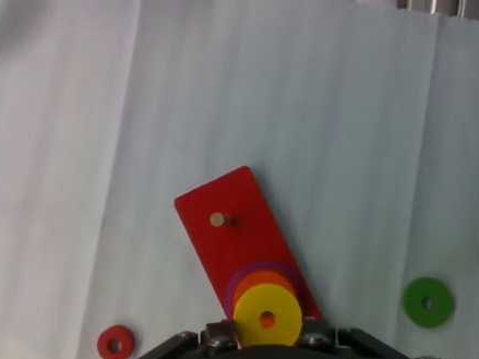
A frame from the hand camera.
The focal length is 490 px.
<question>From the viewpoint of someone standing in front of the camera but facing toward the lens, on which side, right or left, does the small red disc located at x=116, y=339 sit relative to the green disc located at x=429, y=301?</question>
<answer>Right</answer>
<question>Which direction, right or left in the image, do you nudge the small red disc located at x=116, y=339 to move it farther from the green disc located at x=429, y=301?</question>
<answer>Left</answer>
